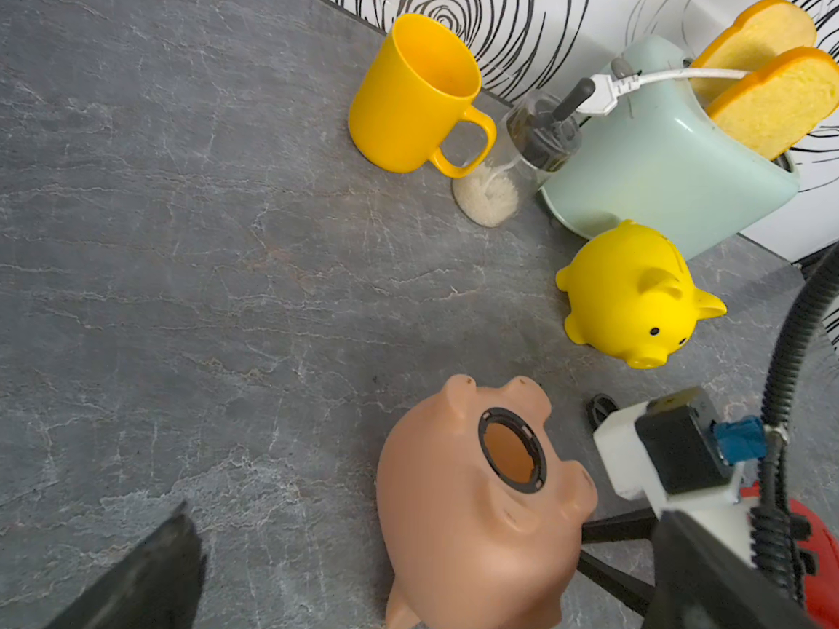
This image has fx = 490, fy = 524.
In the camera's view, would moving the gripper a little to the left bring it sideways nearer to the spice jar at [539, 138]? no
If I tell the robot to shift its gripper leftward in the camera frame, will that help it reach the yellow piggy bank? no
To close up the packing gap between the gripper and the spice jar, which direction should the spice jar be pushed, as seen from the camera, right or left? left
